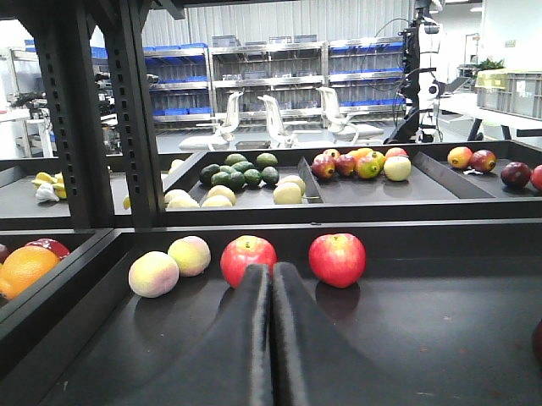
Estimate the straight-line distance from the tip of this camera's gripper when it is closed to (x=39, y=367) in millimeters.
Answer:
529

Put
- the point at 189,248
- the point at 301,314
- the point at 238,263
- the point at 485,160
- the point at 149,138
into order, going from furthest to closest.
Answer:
the point at 485,160, the point at 149,138, the point at 189,248, the point at 238,263, the point at 301,314

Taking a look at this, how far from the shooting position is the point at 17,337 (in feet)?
1.770

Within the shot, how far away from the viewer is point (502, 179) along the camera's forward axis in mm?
1212

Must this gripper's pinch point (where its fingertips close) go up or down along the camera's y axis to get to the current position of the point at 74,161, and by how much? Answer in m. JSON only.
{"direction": "up", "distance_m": 0.088}

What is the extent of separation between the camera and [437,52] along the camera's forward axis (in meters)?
2.154

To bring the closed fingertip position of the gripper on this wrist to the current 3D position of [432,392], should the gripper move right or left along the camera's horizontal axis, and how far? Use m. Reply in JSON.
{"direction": "right", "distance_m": 0.188}

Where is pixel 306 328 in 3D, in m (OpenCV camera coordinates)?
(0.007, 0.027, 0.082)

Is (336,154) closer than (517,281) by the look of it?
No

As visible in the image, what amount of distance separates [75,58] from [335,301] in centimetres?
67.8

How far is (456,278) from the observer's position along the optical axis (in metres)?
0.735

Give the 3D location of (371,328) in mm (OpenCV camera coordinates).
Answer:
(149, 201, 610)

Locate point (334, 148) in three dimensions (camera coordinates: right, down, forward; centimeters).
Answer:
(24.8, -15.8, 157.9)

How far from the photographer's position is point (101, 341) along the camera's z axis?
0.617m

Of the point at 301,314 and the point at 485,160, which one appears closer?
the point at 301,314

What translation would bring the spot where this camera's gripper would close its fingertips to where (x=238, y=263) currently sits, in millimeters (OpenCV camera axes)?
(-50, 92, 577)

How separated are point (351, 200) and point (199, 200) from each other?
44.6 cm

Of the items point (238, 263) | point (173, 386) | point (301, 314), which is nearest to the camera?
point (173, 386)

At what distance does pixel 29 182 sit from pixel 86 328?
1.190 meters

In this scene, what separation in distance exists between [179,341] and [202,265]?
197 mm

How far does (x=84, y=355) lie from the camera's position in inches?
23.16

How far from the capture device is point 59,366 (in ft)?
1.807

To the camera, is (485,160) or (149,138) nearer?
(149,138)

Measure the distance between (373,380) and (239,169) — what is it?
1.387m

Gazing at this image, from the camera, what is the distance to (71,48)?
0.832 meters

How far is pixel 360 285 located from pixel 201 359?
2.281 ft

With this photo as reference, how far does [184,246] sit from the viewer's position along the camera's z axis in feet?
2.559
